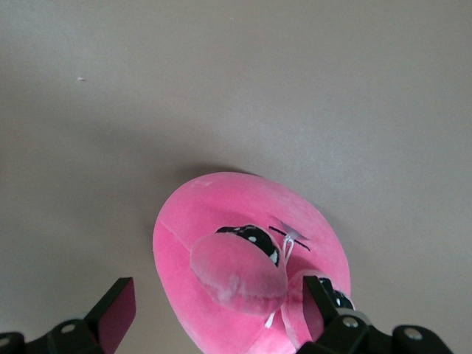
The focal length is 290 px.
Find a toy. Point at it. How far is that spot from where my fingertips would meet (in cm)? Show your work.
Where the fingertips would meet: at (219, 282), depth ≈ 16.4 cm
Toy: at (238, 239), depth ≈ 16.6 cm
Forward = object depth - fingertip depth = 16.6 - 16.4 = 0.2 cm
Right of the fingertips ≈ 1.1 cm
Down from the fingertips ≈ -2.4 cm
Distance = √(forward² + right² + down²) = √(0.2² + 1.1² + (-2.4)²) = 2.6 cm
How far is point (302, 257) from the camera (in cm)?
20.4
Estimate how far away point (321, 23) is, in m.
0.30
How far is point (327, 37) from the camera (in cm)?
29.7
